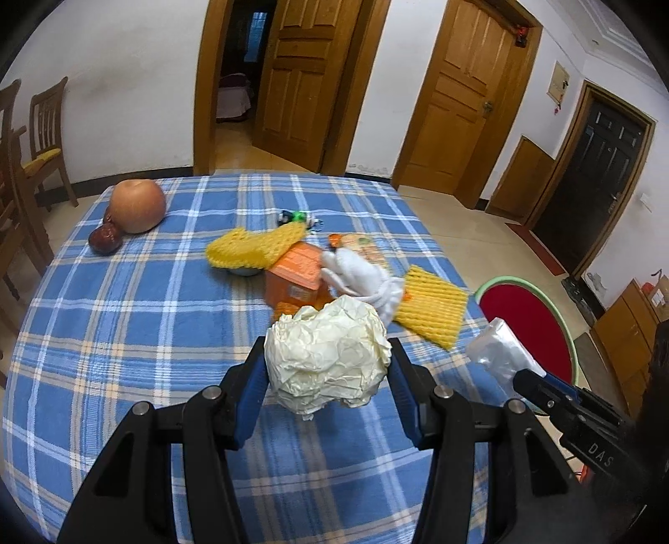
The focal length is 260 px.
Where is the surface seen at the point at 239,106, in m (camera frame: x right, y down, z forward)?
(-1.146, -2.115, 2.535)

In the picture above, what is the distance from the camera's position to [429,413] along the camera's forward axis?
0.066 meters

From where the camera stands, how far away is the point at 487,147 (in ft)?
5.724

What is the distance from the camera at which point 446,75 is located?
132.7cm

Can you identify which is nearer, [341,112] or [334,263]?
[334,263]

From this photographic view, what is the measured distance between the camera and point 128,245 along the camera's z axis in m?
0.234

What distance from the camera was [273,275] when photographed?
19.7 cm

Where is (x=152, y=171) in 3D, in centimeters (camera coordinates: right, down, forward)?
(-113.7, -66.8, 124.5)

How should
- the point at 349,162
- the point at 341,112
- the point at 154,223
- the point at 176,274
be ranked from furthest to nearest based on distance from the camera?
the point at 349,162 → the point at 341,112 → the point at 154,223 → the point at 176,274

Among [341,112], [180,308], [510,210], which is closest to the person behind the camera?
[180,308]

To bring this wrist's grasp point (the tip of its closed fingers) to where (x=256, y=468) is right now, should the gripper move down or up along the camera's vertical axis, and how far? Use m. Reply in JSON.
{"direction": "down", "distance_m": 0.089}

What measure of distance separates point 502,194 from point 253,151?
7.841ft

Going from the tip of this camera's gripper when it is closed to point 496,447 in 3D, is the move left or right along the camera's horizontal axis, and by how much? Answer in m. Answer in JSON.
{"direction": "right", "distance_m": 0.050}

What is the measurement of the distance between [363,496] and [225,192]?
394 millimetres

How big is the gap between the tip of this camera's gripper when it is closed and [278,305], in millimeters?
89

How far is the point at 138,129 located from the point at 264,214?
149.5 cm

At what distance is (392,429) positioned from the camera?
0.166 metres

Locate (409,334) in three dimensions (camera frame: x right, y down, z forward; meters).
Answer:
(0.075, 0.055, 0.233)

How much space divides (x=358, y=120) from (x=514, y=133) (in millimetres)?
1454

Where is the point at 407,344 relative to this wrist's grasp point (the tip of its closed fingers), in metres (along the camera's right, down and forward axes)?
(0.070, 0.027, 0.094)

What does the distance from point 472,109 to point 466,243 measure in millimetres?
1199

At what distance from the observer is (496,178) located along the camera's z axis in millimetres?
1893

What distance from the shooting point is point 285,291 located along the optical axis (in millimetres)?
202

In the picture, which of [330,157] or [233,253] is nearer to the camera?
[233,253]

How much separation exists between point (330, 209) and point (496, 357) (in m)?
0.288

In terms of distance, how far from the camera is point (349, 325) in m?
0.101

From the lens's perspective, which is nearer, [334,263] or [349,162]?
[334,263]
